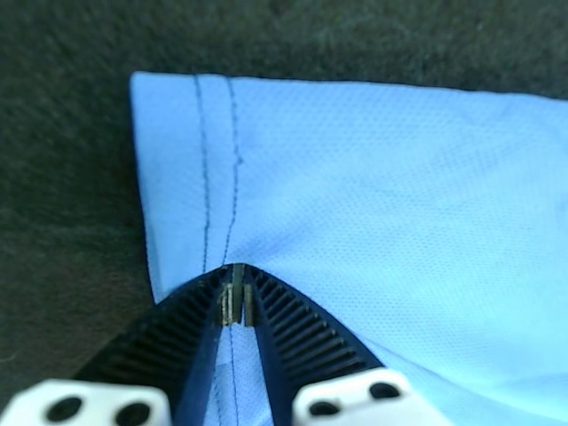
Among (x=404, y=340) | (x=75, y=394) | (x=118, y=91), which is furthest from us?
(x=404, y=340)

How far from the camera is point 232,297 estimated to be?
0.397ft

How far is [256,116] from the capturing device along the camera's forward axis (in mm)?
106

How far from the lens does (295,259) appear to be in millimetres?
127

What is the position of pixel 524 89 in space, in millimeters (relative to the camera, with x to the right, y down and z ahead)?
(75, -35, 121)

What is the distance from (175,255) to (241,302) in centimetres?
2.5

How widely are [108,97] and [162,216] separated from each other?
0.035m

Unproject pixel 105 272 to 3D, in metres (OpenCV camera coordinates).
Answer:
(-0.056, 0.022, 0.135)

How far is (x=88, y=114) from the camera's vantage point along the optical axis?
0.109 meters

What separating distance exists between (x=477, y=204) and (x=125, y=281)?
0.119 metres

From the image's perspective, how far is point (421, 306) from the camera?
0.470 ft

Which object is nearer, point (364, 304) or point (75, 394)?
point (75, 394)

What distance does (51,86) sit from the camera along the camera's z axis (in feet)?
0.341

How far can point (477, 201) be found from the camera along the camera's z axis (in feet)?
0.431

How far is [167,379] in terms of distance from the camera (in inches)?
3.23

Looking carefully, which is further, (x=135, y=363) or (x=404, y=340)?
(x=404, y=340)

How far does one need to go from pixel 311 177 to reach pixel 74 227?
0.075 m
